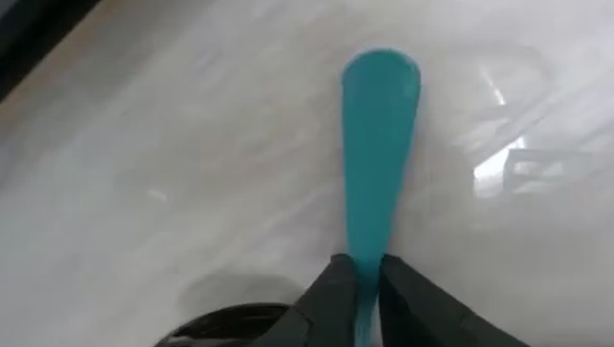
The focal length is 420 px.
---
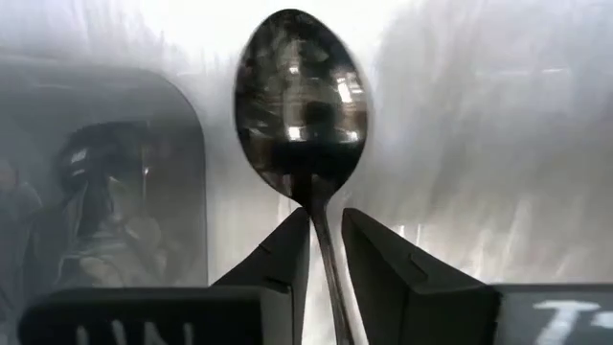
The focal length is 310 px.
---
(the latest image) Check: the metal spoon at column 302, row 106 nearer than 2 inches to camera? no
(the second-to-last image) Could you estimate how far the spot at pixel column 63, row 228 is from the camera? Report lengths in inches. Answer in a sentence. The camera depth at the spot at pixel column 63, row 228 is 4.3 inches.
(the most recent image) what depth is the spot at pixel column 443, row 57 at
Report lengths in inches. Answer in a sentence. From the lens, the spot at pixel column 443, row 57 is about 3.7 inches away.
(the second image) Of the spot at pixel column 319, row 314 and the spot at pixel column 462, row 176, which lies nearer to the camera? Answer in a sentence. Of the spot at pixel column 319, row 314 and the spot at pixel column 462, row 176, the shallower in depth is the spot at pixel column 462, row 176.
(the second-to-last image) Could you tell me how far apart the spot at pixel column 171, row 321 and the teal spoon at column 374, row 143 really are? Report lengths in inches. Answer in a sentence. The Euclidean distance from the spot at pixel column 171, row 321 to the teal spoon at column 374, row 143 measures 2.8 inches.
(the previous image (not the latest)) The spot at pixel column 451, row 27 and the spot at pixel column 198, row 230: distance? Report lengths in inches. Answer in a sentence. Measured in 3D, the distance from the spot at pixel column 451, row 27 to the spot at pixel column 198, row 230 is 2.9 inches.
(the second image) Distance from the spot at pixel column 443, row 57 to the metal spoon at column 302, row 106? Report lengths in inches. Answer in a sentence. The distance from the metal spoon at column 302, row 106 to the spot at pixel column 443, row 57 is 1.8 inches.
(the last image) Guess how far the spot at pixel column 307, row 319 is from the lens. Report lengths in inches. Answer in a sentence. The spot at pixel column 307, row 319 sits 5.2 inches from the camera.
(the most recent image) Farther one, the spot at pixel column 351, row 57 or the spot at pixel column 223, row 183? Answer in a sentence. Given the spot at pixel column 351, row 57 and the spot at pixel column 223, row 183, the farther one from the lens is the spot at pixel column 223, row 183.
